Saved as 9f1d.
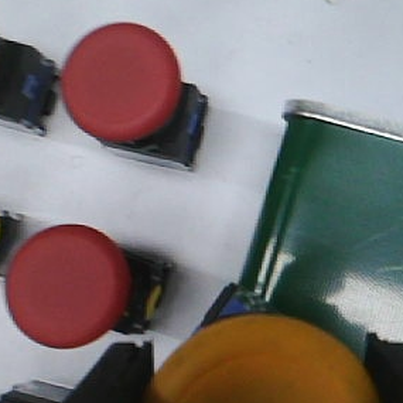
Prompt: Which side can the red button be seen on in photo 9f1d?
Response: Left

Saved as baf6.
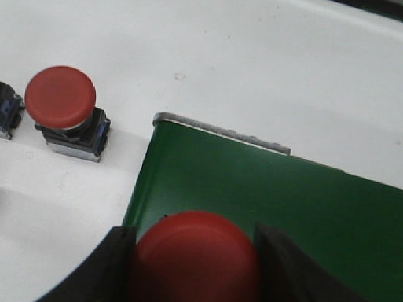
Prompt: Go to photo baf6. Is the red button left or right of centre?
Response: Left

